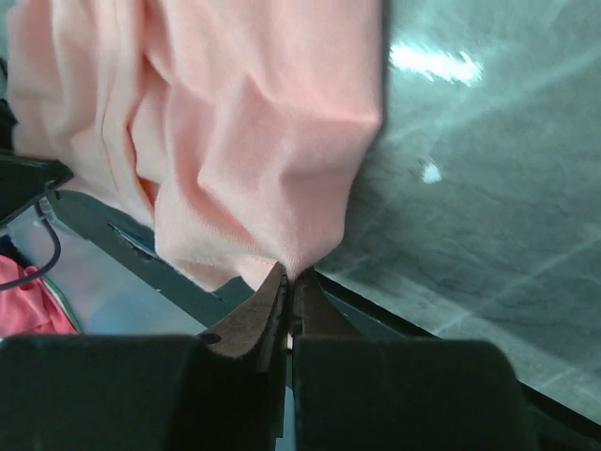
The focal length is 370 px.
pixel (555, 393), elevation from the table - 0.0 centimetres
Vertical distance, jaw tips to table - 2.6 centimetres
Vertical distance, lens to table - 11.2 centimetres
